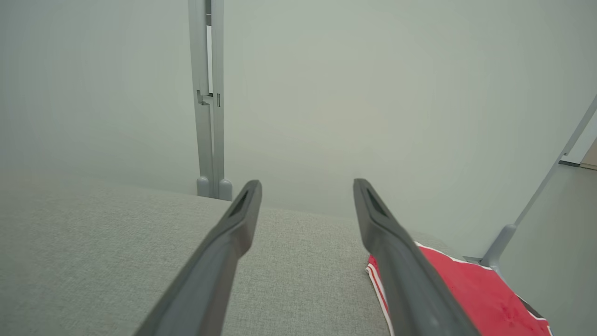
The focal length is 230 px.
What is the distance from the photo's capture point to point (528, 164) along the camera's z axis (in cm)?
62.8

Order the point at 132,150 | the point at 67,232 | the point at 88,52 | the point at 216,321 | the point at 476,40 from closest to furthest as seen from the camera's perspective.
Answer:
1. the point at 216,321
2. the point at 67,232
3. the point at 476,40
4. the point at 88,52
5. the point at 132,150

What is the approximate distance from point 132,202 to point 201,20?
447mm

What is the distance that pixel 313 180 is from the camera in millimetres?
703

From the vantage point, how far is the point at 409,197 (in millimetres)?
702

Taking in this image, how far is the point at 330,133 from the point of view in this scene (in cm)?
63.6

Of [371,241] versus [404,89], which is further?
[404,89]

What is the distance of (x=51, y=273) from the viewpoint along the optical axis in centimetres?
24.2

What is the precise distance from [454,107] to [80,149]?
111.6cm

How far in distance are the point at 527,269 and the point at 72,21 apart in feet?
5.11

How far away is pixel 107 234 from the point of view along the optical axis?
12.01 inches

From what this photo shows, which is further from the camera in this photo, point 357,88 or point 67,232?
point 357,88

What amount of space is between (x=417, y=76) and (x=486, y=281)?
1.499ft

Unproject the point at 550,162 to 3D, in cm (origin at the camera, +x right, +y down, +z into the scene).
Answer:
(70.9, -1.2, 61.9)

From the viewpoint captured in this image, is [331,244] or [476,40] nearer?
[331,244]

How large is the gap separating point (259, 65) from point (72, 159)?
71.3 cm

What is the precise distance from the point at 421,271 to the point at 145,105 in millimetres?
772

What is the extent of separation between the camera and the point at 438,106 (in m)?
0.58

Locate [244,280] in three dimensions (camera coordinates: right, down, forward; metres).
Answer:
(-0.065, 0.138, 0.277)

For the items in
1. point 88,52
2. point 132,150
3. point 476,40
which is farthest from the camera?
point 132,150

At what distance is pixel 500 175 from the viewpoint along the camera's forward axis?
2.128 feet

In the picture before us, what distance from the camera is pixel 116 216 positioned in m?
0.34

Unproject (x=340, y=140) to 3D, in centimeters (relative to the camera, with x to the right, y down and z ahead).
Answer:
(11.6, -7.1, 64.2)
